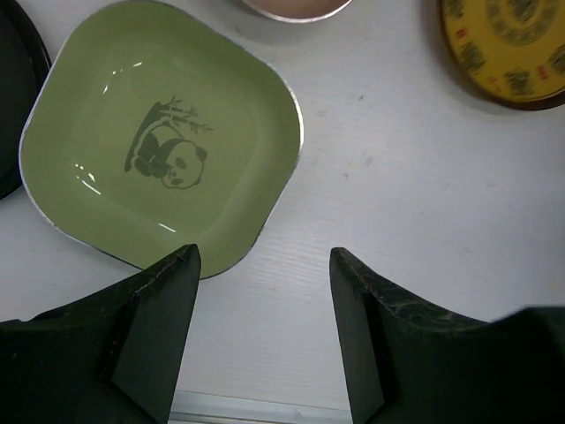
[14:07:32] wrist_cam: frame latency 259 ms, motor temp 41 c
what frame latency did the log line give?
259 ms
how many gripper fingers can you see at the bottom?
two
what depth is the point at (26, 167) at
Reply in plain English.
Relative to the camera, the point at (26, 167) sits at a depth of 192 millimeters.
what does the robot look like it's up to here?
probably picking up or moving dishes
What's the range from the camera to the green panda plate at (163, 132)? Reply in plain English.
Relative to the camera, the green panda plate at (163, 132) sits at a depth of 229 millimeters.
What is the depth value of the point at (258, 169)? Reply in plain English.
In camera coordinates, the point at (258, 169) has a depth of 237 millimeters.
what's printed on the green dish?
it has a darker green drawing of a panda with some bamboo.
Does the camera see the point at (365, 174) from a shorter distance than the point at (131, 68)? Return a boolean.
false
